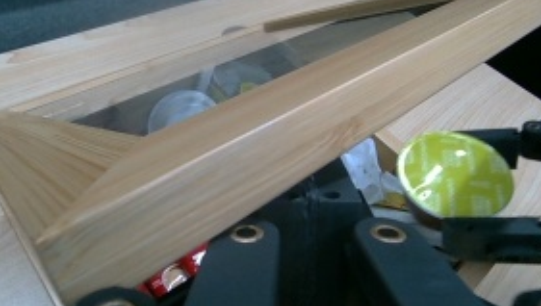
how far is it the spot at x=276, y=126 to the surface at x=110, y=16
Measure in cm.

about 158.9 cm

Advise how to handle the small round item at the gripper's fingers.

Grip it gently by its rim or sides, and avoid pressing on its round face so it isn't dented or punctured.

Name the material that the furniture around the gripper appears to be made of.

Light wood or wood-effect board.

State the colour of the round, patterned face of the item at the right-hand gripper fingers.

It is lime green with a paler pattern.

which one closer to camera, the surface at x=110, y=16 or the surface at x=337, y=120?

the surface at x=337, y=120

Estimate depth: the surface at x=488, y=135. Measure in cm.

about 22.3 cm

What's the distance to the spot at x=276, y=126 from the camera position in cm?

about 7.7 cm

